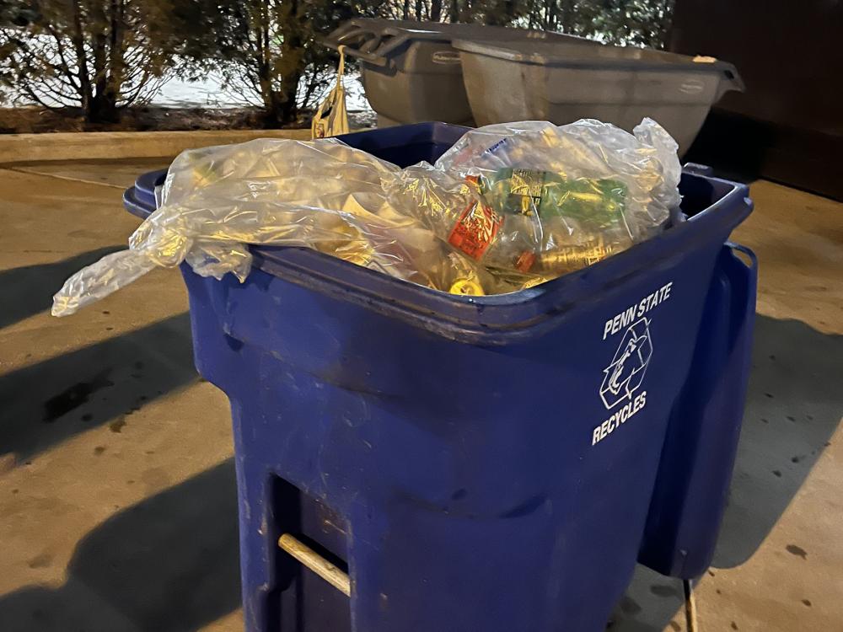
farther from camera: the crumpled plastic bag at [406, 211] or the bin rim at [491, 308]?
the crumpled plastic bag
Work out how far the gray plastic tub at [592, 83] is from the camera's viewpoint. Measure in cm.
about 376.3 centimeters
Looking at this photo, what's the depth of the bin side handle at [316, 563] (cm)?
about 164.7 centimeters
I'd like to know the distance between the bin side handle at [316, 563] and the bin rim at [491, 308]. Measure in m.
about 0.565 meters
